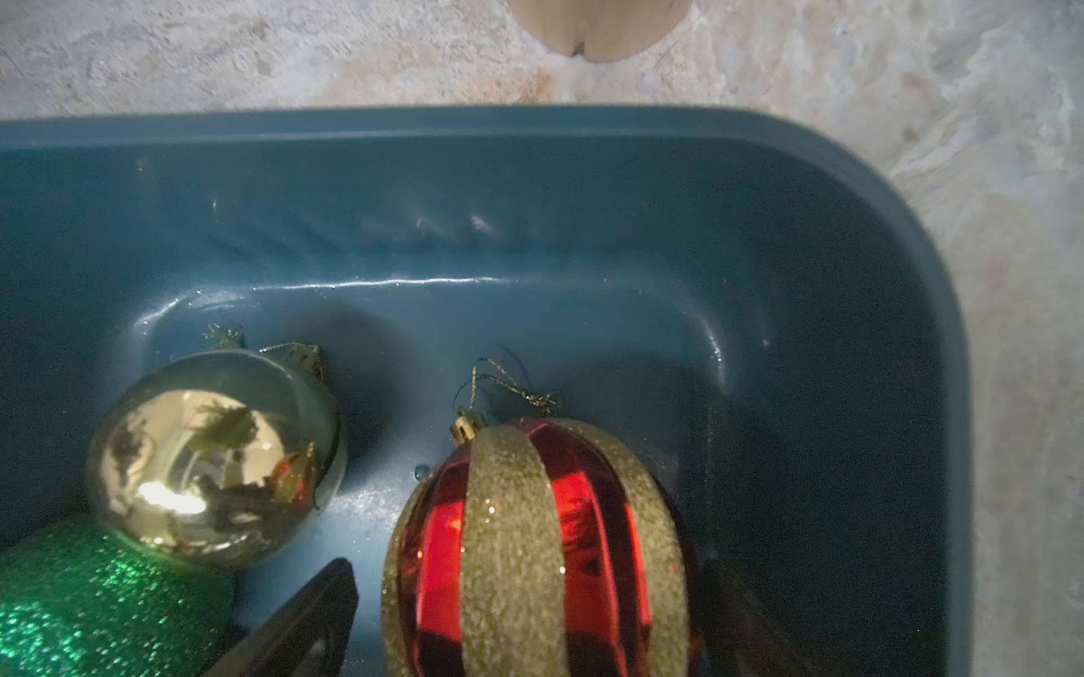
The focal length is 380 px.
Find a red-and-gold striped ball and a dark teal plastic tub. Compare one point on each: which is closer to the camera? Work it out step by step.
Red-and-gold striped ball: at (536, 565), depth ~ 7.4 cm
Dark teal plastic tub: at (706, 278), depth ~ 12.2 cm
Compare the depths: 7.4 < 12.2
Closer to the camera: red-and-gold striped ball
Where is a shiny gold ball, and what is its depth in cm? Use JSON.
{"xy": [216, 464], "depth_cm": 9.8}
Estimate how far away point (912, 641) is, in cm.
7.9
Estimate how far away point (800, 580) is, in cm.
10.9
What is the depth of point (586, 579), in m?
0.07
